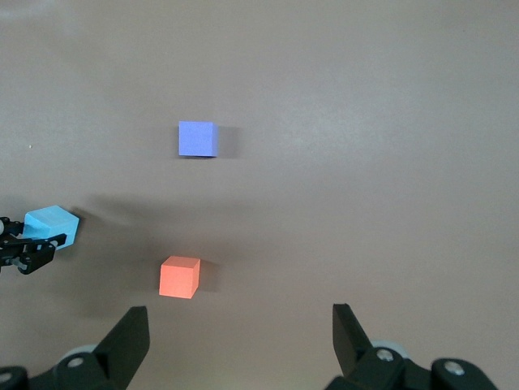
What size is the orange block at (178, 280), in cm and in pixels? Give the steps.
True span ≈ 7.8 cm
Opposite edges: (177, 297), (181, 257)
Apparent span = √((181 - 177)² + (297 - 257)²) = 40 px
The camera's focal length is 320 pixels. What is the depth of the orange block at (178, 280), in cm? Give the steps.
Depth = focal length · true span / apparent span = 320 · 7.8 / 40 = 62.4 cm
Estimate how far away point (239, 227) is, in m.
0.63
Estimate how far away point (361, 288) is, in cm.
63.2
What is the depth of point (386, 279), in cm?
62.8
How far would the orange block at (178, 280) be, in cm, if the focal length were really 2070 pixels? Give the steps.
Depth = focal length · true span / apparent span = 2070 · 7.8 / 40 = 403.6 cm
